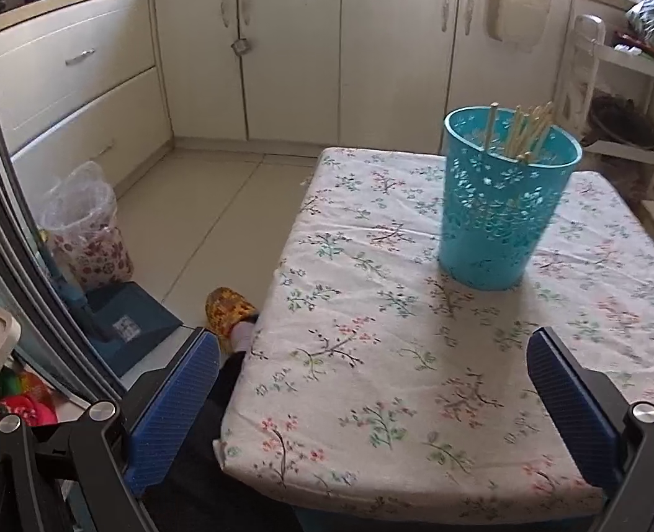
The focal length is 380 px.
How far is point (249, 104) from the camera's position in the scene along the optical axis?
131.6 cm

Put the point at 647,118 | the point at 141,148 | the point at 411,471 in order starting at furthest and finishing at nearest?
the point at 141,148, the point at 647,118, the point at 411,471

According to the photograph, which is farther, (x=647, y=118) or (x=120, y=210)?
(x=120, y=210)

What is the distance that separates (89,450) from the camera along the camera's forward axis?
0.060 m

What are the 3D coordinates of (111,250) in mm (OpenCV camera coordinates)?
(-569, -26, 890)

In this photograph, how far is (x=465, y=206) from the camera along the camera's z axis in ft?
1.063

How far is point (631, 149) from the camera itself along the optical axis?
82.3 cm

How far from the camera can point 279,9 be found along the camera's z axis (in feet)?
3.420

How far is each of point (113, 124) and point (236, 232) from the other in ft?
2.007

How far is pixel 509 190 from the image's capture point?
0.931 ft

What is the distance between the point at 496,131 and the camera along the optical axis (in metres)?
0.362

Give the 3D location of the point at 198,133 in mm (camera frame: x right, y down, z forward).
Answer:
(-545, -530, 1453)

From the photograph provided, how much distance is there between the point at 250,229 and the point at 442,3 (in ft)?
3.021

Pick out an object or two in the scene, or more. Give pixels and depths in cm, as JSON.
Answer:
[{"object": "table", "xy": [405, 379], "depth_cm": 30.4}]

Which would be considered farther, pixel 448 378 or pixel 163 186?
pixel 163 186

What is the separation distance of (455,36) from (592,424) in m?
1.226

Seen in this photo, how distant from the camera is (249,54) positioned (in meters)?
1.176

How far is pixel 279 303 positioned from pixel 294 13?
1.087 meters
